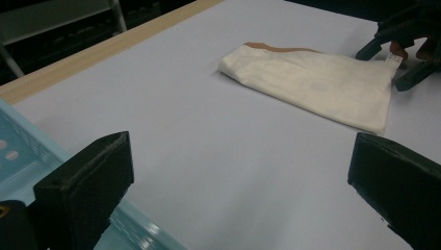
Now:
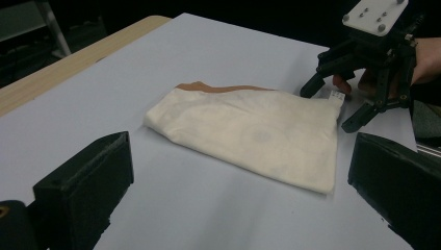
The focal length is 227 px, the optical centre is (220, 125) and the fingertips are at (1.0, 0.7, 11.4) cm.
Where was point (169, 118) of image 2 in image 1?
[240, 65]
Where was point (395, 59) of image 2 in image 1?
out of view
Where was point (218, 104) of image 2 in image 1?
[280, 61]
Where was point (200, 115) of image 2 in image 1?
[264, 67]
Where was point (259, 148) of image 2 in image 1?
[316, 95]
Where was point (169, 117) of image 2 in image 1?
[240, 64]
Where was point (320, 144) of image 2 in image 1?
[374, 96]
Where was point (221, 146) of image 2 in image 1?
[283, 90]
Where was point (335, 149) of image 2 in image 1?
[388, 101]
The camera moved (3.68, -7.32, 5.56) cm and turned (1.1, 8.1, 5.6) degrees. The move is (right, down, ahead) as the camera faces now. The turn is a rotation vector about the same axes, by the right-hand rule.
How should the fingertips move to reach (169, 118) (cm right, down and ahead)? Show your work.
In image 1: (240, 65)
Lens distortion: small
Without the rotation = (240, 65) rotated by (-1.1, -8.1, -5.6) degrees = (202, 70)
Shift in y = 70 - 118 = -48 px
Pixels from centre = 70 - 125 = -55 px
Depth = (focal length * move down - pixels from centre * move ahead) / shift = (227 * (-7.32) - (-55) * 5.56) / (-48) = (-1661.64 - (-305.8)) / (-48) = -1355.84 / (-48) = 28.2 cm
Right of the camera = (x - centre x) * depth / focal length = (169 - 220) * 28.2 / 227 = -6.3 cm
Down from the camera = (y - centre y) * depth / focal length = (118 - 125) * 28.2 / 227 = -0.9 cm
Offset = (right, down, depth) - fingertips = (-6.3, -0.9, 28.2) - (1.0, 0.7, 11.4) = (-7.3, -1.6, 16.8) cm
Would the fingertips close on that exact spot? no
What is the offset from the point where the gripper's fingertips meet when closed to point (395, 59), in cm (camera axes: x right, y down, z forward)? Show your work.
In image 1: out of view, so can't triangulate
Depth ≈ 26.2 cm
Right of the camera ≈ 20.5 cm
Down from the camera ≈ -7.6 cm
Offset = (right, down, depth) - fingertips = (20.5, -7.6, 26.2) - (1.0, 0.7, 11.4) = (19.5, -8.3, 14.8) cm
Would the fingertips close on that exact spot? no
